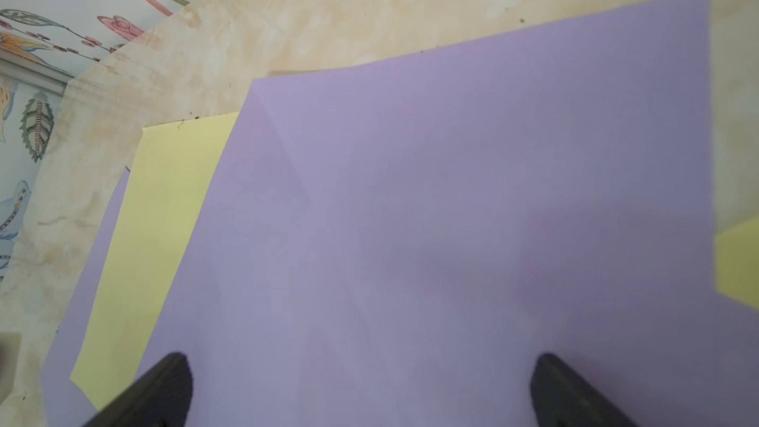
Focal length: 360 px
How far should the end effector advance along its axis to be level with the purple sheet at (455, 212)?
3.9 cm.
How far left/right must the TCP travel to sit in line with the purple sheet at (455, 212)?
3.0 cm to the right.
